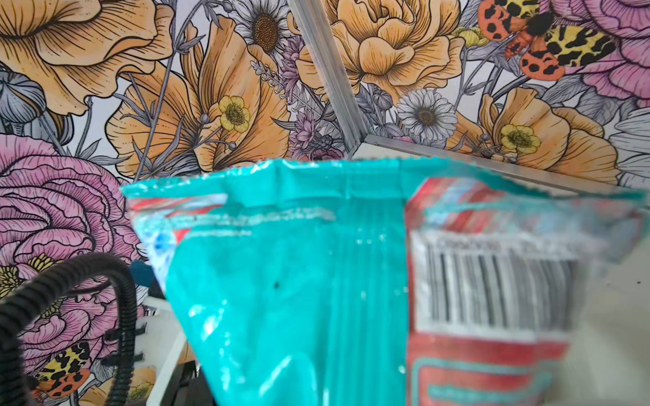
In camera coordinates, the point at (119,90) has a depth of 37.8 cm.
From the camera's viewpoint, the closer of the point at (577,128) and the point at (316,152) is the point at (577,128).
The point at (105,235) has a depth from the camera of 41.0 cm.
The range from the camera to the point at (125,46) is 37.3 cm.
The z-distance from the camera to the point at (320,139) is 67.7 cm.
The vector from the point at (119,90) to the point at (125,46) has a length of 5.3 cm.
